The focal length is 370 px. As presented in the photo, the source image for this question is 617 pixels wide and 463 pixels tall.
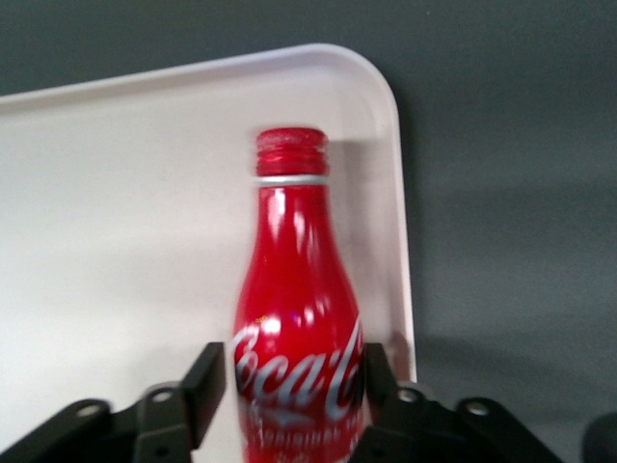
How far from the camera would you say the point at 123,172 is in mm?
185

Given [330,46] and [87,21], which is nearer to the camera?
[330,46]

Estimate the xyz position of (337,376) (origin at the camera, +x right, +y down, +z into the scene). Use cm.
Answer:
(0.8, 4.8, 12.2)

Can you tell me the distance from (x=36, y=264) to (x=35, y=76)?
0.323ft

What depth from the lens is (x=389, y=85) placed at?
16.2 centimetres

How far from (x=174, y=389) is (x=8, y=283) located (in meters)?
0.155

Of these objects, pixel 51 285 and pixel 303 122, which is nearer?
pixel 303 122

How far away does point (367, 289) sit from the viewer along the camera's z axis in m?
0.169

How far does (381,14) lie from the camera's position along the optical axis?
160 millimetres

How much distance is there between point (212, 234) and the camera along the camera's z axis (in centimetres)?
18.0

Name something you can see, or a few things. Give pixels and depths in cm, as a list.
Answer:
- coke bottle (298,318): 12.0 cm

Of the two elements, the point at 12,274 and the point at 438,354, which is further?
the point at 12,274

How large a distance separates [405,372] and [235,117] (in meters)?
0.141

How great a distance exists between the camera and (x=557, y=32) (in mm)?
150

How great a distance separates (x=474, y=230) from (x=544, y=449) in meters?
0.096

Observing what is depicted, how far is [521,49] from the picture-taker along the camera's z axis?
0.153 meters

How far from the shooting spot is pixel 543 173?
0.509 feet

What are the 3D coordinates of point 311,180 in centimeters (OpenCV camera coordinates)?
(0.0, -1.8, 12.9)
